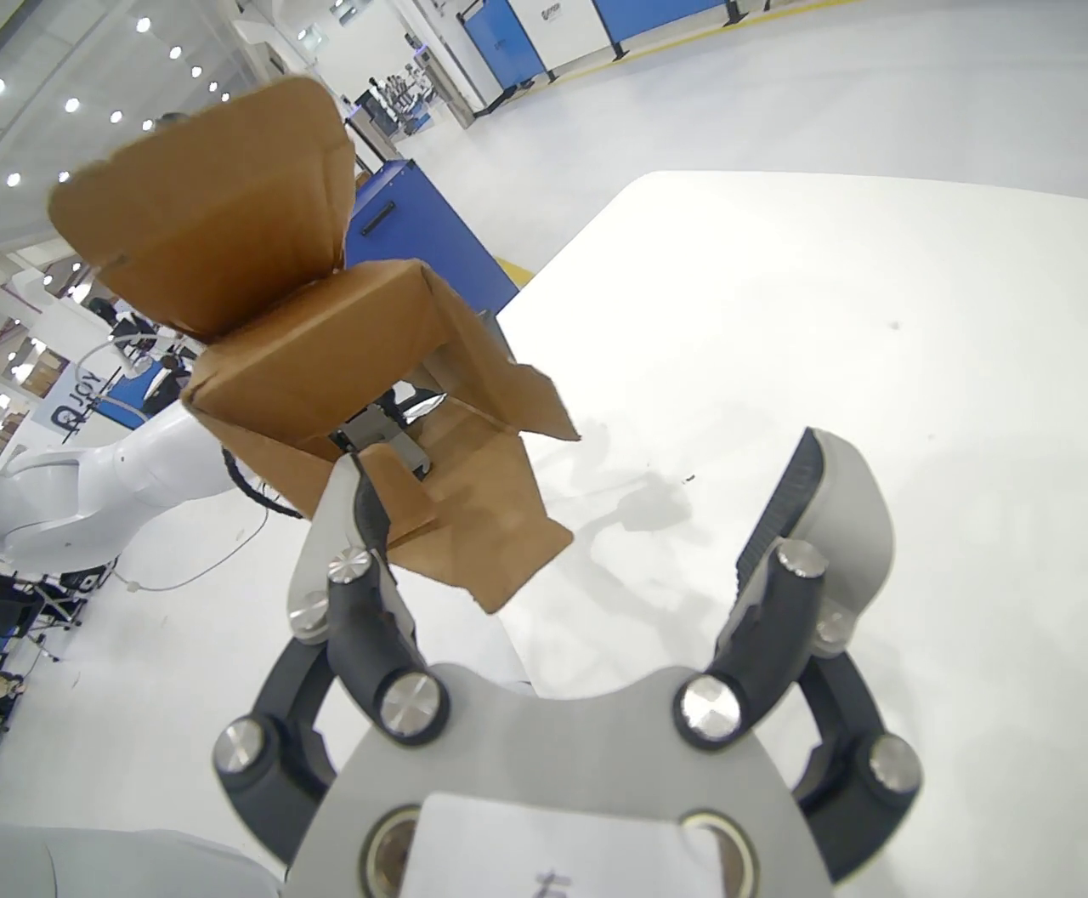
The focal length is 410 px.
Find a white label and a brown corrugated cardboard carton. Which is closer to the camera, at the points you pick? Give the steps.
White label: at (470, 846), depth ≈ 4.4 cm
Brown corrugated cardboard carton: at (217, 223), depth ≈ 10.8 cm
Depths: 4.4 < 10.8
Answer: white label
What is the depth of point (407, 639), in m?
0.076
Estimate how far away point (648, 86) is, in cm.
304.3
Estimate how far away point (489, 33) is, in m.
4.493
